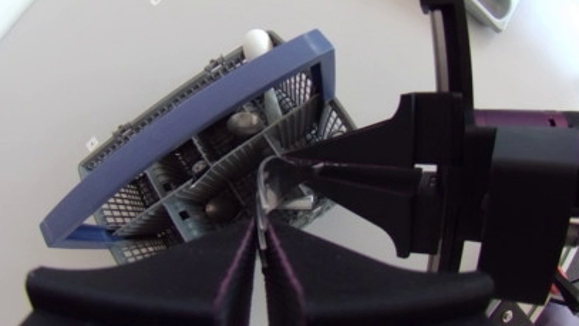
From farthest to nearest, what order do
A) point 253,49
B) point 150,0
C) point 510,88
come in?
1. point 150,0
2. point 510,88
3. point 253,49

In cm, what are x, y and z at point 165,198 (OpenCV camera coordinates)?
(-9.8, 3.0, 24.3)

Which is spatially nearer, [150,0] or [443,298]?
[443,298]

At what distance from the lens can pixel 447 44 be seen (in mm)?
123

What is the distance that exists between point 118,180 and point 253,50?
0.163 m

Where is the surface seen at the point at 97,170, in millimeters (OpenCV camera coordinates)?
(-99, 5, 147)

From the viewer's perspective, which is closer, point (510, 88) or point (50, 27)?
point (510, 88)

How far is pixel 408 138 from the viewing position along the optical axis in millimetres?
125

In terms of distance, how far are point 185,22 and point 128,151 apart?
324mm

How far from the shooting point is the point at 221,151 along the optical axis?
26.6 cm

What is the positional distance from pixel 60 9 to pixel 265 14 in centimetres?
38.4

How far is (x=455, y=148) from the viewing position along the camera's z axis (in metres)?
0.119

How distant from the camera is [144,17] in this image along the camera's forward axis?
0.406m

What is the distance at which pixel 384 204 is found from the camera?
0.139 meters

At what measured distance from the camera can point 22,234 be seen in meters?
0.355

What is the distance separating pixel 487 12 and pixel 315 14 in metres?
0.252

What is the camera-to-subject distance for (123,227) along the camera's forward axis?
24.0 centimetres

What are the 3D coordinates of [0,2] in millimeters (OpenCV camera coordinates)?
(-544, -299, 368)

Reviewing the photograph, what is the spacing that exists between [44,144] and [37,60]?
163 millimetres

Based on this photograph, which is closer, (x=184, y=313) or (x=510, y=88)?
(x=184, y=313)

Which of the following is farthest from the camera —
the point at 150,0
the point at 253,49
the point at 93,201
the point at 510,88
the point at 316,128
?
the point at 150,0

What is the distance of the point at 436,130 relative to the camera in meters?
0.123

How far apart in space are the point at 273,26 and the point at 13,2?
528 mm
